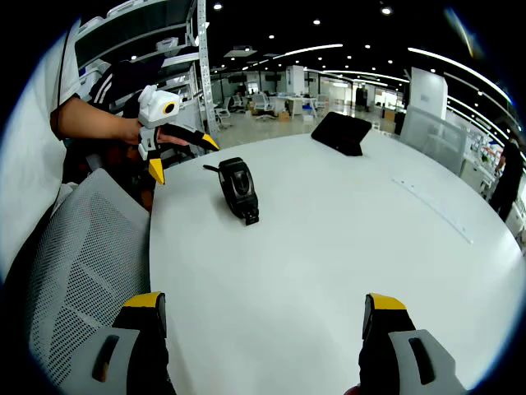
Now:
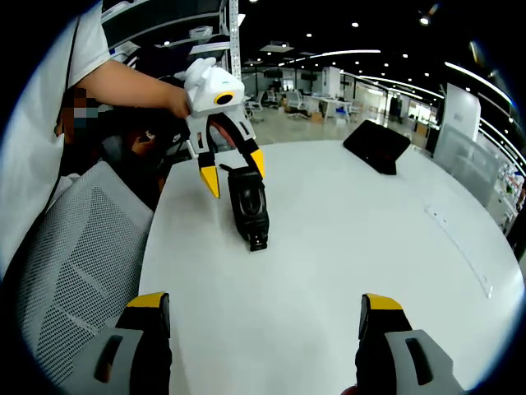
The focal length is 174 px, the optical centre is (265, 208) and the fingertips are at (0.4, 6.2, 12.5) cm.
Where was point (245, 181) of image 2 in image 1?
[235, 167]
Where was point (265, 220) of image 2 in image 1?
[255, 199]
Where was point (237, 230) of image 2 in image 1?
[231, 211]
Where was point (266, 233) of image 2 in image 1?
[256, 209]
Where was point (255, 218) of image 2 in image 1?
[245, 197]
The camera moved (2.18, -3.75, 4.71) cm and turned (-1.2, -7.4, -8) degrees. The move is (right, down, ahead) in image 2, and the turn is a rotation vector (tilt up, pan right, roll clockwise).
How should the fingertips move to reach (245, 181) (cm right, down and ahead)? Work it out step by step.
Match in image 1: (235, 167)
Lens distortion: small
Without the rotation = (235, 167) rotated by (1.2, 7.4, 8) degrees = (264, 161)
Disparity in y = 161 − 181 = -20 px
Pixels from centre = 161 − 208 = -47 px
Depth = (focal length × move down − pixels from centre × move ahead) / disparity = (174 × (-3.75) − (-47) × 4.71) / (-20) = (-652.5 − (-221.37)) / (-20) = -431.13 / (-20) = 21.6 cm
Right of the camera = (x − centre x) × depth / focal length = (245 − 265) × 21.6 / 174 = -2.5 cm
Down from the camera = (y − centre y) × depth / focal length = (181 − 208) × 21.6 / 174 = -3.4 cm
Offset = (right, down, depth) − fingertips = (-2.5, -3.4, 21.6) − (0.4, 6.2, 12.5) = (-2.9, -9.6, 9.1) cm
Between the fingers? no
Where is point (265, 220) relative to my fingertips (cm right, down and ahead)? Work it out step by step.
Match in image 1: (255, 199)
Lens distortion: small
Without the rotation = (255, 199) rotated by (1.2, 7.4, 8) degrees = (279, 196)
Disparity in y = 196 − 220 = -24 px
Pixels from centre = 196 − 208 = -12 px
Depth = (focal length × move down − pixels from centre × move ahead) / disparity = (174 × (-3.75) − (-12) × 4.71) / (-24) = (-652.5 − (-56.52)) / (-24) = -595.98 / (-24) = 24.8 cm
Right of the camera = (x − centre x) × depth / focal length = (265 − 265) × 24.8 / 174 = 0.0 cm
Down from the camera = (y − centre y) × depth / focal length = (220 − 208) × 24.8 / 174 = 1.7 cm
Offset = (right, down, depth) − fingertips = (0.0, 1.7, 24.8) − (0.4, 6.2, 12.5) = (-0.4, -4.5, 12.3) cm
Between the fingers? no
